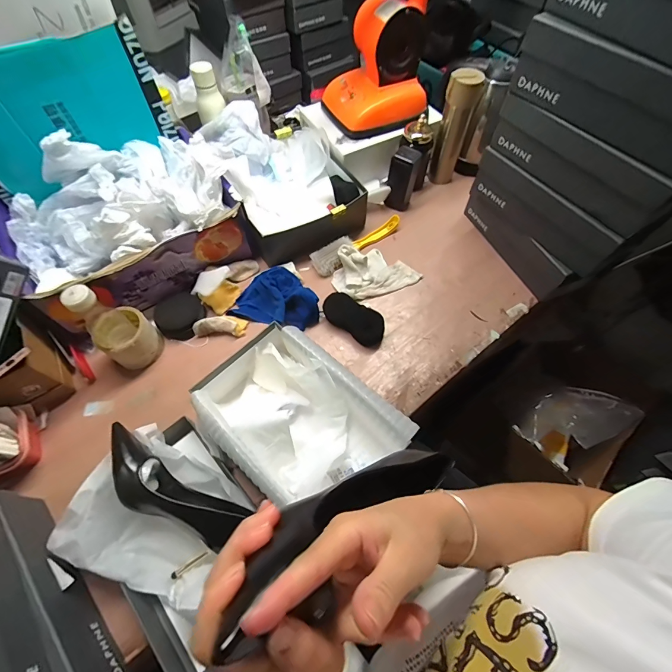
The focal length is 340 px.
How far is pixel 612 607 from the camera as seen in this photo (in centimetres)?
20.7

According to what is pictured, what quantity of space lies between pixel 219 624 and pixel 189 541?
0.382 m

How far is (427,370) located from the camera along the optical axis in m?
0.630

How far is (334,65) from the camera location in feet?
3.308

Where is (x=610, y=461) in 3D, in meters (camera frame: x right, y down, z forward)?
(0.637, 0.291, 0.797)

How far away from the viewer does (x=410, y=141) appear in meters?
0.780

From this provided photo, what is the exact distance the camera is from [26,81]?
57.3 centimetres

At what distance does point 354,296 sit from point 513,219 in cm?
34.6

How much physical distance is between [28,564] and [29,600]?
47mm

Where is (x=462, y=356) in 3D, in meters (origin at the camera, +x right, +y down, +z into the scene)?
(0.240, 0.039, 0.653)

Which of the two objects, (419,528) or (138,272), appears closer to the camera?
(419,528)

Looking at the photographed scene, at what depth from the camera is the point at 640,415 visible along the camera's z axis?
2.873ft

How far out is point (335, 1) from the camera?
2.900ft

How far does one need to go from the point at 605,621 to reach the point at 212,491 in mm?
471

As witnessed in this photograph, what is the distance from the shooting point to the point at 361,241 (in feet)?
2.604

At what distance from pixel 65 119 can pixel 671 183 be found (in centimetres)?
97.2

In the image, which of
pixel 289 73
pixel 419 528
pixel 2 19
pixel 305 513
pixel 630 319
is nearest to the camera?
pixel 419 528

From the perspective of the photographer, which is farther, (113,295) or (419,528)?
(113,295)

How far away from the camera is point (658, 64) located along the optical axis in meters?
0.422

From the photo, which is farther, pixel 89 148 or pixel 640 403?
pixel 640 403

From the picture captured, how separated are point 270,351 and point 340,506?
0.348m

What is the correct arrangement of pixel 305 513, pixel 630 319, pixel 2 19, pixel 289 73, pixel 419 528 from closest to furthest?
pixel 419 528 → pixel 305 513 → pixel 2 19 → pixel 630 319 → pixel 289 73

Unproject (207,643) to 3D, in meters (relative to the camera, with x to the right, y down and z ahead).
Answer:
(-0.065, 0.156, 0.174)
